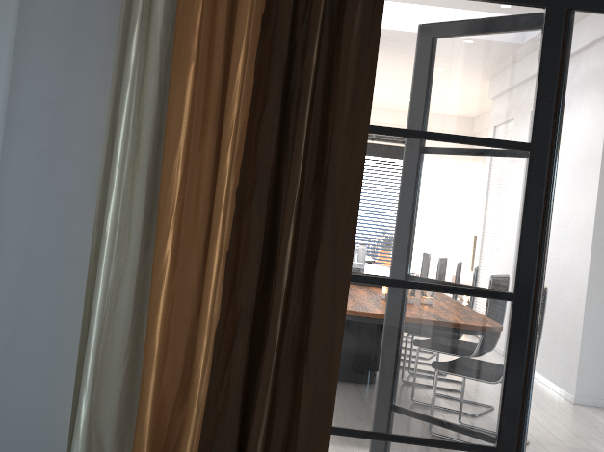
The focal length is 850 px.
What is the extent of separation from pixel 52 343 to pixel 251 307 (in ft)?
2.18

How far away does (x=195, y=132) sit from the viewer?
8.63 feet

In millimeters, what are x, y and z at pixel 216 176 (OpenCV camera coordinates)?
(-265, -153, 2625)

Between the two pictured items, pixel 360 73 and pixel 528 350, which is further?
pixel 528 350

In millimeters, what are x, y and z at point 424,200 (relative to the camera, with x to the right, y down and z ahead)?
(416, -88, 2930)

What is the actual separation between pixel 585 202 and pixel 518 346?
4.82 metres

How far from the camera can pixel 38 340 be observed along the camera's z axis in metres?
2.70

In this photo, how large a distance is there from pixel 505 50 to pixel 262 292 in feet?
3.89

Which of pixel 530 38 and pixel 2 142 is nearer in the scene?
pixel 2 142

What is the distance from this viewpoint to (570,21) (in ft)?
9.53

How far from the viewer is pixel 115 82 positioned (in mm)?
2635

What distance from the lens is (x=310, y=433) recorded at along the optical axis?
2507mm

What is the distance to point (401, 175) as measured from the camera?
2.93 meters

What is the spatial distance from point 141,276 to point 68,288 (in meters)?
0.25

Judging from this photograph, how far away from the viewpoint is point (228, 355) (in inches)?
103

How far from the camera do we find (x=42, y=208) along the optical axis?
2693 mm

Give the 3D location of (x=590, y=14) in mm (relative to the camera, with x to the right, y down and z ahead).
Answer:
(2554, -1872, 7601)

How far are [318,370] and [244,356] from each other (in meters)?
0.24

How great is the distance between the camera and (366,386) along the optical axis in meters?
2.94

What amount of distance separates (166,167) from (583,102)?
6006 millimetres

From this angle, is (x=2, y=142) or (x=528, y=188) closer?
(x=2, y=142)
